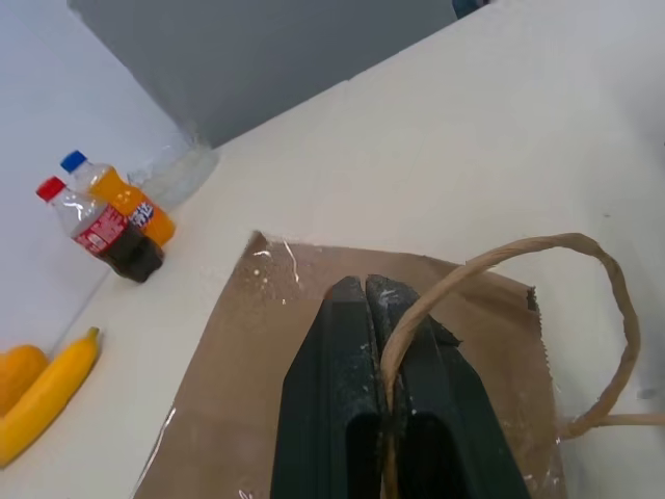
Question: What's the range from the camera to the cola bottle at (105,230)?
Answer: 47.3 cm

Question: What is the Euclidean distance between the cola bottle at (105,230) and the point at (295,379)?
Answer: 48.5 cm

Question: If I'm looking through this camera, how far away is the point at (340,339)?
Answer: 6.7 cm

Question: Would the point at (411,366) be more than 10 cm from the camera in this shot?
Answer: no

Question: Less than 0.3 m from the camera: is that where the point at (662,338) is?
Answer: yes

